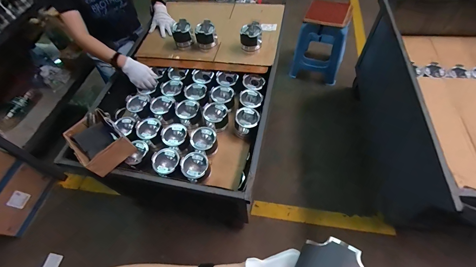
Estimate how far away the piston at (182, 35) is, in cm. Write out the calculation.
Edges: (179, 19), (188, 47)
Actual span ≈ 14.2 cm
Span in the image = √((188 − 179)² + (47 − 19)²) = 29 px
Focal length ≈ 240 px
Depth = focal length × actual span ÷ span in the image = 240 × 14.2 ÷ 29 = 117.5 cm
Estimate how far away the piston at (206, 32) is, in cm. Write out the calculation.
Edges: (206, 19), (206, 49)
Actual span ≈ 14.3 cm
Span in the image = 49 − 19 = 30 px
Depth = focal length × actual span ÷ span in the image = 240 × 14.3 ÷ 30 = 114.4 cm
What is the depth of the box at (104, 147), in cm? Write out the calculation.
Edges: (79, 120), (116, 167)
Actual span ≈ 21.2 cm
Span in the image = √((116 − 79)² + (167 − 120)²) = 60 px
Depth = focal length × actual span ÷ span in the image = 240 × 21.2 ÷ 60 = 84.8 cm
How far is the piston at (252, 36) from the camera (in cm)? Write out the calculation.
Edges: (252, 21), (252, 51)
Actual span ≈ 13.7 cm
Span in the image = 51 − 21 = 30 px
Depth = focal length × actual span ÷ span in the image = 240 × 13.7 ÷ 30 = 109.6 cm
